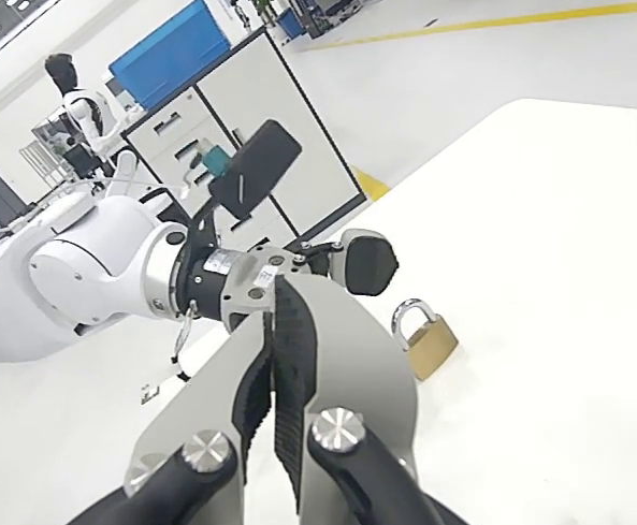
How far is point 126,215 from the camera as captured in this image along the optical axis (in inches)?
16.05

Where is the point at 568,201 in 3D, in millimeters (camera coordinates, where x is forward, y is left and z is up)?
(474, -216, 51)

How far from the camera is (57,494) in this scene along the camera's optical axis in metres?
2.03

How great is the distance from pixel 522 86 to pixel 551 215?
2470 mm

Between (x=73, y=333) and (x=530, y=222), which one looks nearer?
(x=73, y=333)

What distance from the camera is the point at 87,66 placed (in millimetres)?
6228

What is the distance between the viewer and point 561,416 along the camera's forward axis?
31.4 centimetres

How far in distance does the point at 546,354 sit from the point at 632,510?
12.0 centimetres

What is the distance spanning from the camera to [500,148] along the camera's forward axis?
0.62 m

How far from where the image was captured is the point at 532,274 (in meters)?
0.43

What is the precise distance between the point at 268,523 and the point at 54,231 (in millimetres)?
289

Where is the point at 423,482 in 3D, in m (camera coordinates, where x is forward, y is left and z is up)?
(0.330, -0.071, -0.144)

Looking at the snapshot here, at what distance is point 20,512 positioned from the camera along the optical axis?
207.1 centimetres

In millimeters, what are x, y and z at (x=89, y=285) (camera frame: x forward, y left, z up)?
(379, 175, -17)

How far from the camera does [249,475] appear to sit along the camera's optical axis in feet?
1.40

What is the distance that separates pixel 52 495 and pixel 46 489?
0.274 feet

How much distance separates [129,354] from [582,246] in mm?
2697

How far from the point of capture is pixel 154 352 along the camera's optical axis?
2.59 m

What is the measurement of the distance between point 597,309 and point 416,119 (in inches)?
114.64

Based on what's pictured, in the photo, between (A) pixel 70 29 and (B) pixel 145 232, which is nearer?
(B) pixel 145 232

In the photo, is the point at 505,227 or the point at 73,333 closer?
the point at 73,333

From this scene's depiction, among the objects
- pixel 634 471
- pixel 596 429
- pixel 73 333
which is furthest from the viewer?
pixel 73 333

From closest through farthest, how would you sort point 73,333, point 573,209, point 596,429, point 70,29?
point 596,429
point 73,333
point 573,209
point 70,29
